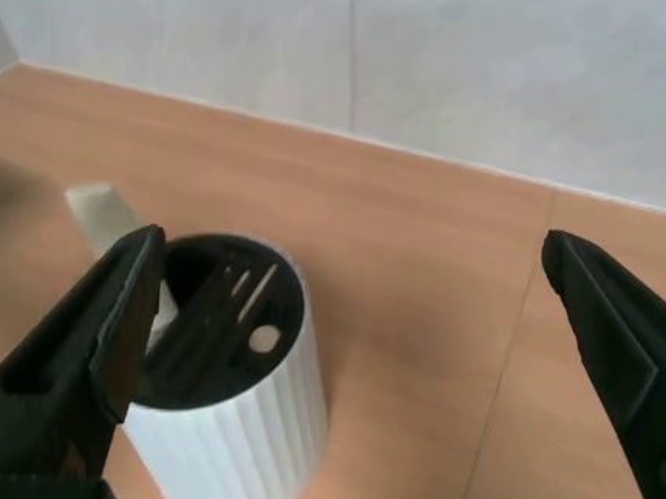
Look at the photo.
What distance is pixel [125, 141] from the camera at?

88.2 centimetres

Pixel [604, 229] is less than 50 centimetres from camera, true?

nope

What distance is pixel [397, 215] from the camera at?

69.6 centimetres

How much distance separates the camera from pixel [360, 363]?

54.5 centimetres

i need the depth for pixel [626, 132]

59.6 centimetres

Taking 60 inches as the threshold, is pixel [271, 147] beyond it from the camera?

nope

